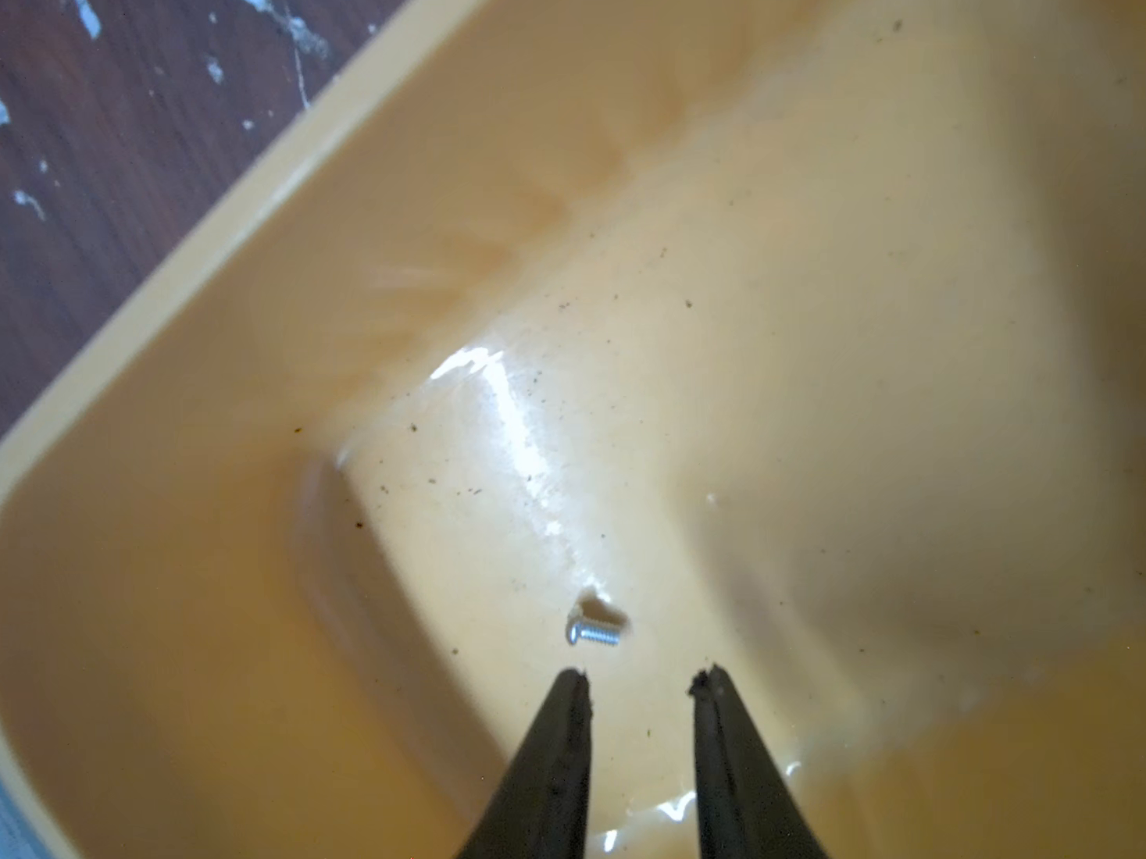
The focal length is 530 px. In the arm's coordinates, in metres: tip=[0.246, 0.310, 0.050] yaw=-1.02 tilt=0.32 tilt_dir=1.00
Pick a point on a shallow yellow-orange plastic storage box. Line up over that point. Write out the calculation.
Shallow yellow-orange plastic storage box: pixel (817, 302)
Spot straight below the gripper: (659, 589)
Error right in the picture ~ 0.035 m
Error up in the picture ~ 0.068 m
Picture right, in the arm's axes = (cos(yaw), sin(yaw)) = (cos(-1.02), sin(-1.02)) = (0.523, -0.852)
Picture up, in the arm's axes = (-sin(yaw), cos(yaw)) = (0.852, 0.523)
Move = error right * picture right + error up * picture up = 0.035 * (0.523, -0.852) + 0.068 * (0.852, 0.523) = (0.076, 0.006) m
Target = tip + move = (0.246, 0.310) + (0.076, 0.006) = (0.322, 0.316) m
Length of the move = sqrt(0.076**2 + 0.006**2) = 0.076 m
Already lined up (within 0.02 m)? 0.076 >= 0.02, so no
